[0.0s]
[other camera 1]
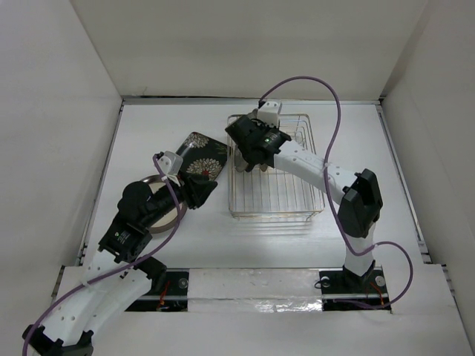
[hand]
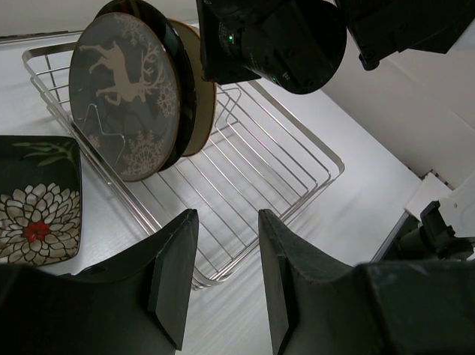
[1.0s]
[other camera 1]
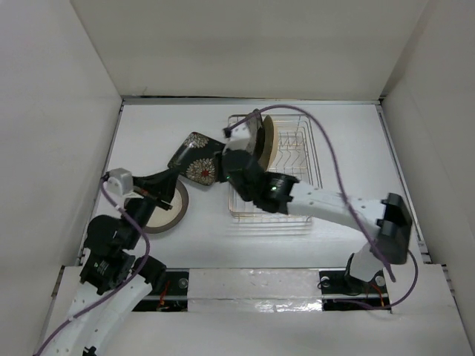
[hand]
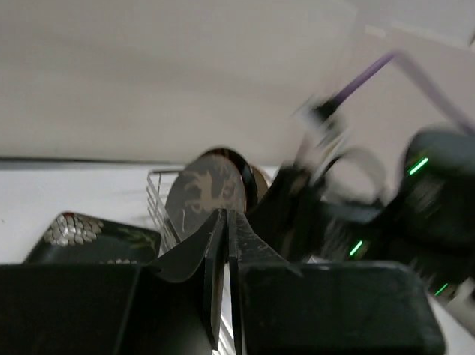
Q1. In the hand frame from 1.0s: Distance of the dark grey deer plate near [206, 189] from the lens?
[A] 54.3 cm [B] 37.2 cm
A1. [A] 54.3 cm

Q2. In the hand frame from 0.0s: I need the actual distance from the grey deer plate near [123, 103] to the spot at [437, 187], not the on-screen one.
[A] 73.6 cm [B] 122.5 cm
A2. [A] 73.6 cm

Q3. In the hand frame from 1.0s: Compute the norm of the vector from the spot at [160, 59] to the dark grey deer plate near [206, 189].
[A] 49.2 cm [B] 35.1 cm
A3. [B] 35.1 cm

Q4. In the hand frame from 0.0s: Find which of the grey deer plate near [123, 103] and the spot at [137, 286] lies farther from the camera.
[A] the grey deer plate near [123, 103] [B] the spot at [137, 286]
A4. [A] the grey deer plate near [123, 103]

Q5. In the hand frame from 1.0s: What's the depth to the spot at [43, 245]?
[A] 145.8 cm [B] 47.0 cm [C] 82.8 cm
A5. [B] 47.0 cm

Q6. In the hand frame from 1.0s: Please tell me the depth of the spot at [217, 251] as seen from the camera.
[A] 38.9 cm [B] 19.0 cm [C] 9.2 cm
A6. [C] 9.2 cm

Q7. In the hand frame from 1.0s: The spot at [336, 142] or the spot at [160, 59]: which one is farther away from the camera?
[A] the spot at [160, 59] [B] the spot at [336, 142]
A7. [A] the spot at [160, 59]

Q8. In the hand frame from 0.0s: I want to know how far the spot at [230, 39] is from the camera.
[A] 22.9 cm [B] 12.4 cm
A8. [A] 22.9 cm

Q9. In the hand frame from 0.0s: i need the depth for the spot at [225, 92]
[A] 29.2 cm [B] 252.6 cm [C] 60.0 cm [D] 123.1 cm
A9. [C] 60.0 cm

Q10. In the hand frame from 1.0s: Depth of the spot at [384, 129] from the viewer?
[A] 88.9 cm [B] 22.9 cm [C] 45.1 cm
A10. [A] 88.9 cm

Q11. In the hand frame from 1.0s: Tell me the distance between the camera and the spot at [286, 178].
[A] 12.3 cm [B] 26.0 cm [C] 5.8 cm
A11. [B] 26.0 cm

